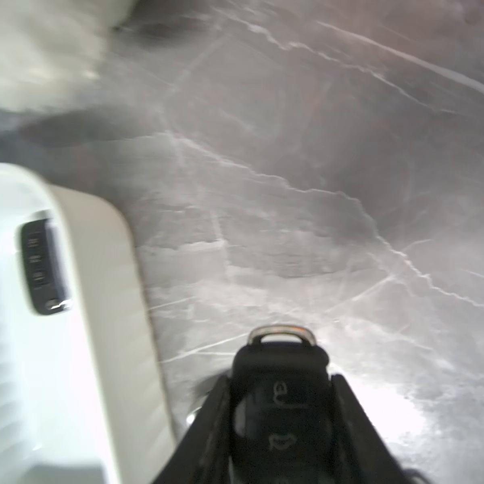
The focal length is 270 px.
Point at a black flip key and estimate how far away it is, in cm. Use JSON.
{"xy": [281, 387], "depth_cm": 7.6}
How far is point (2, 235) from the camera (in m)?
0.217
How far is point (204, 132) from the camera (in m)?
0.197
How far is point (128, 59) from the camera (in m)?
0.207
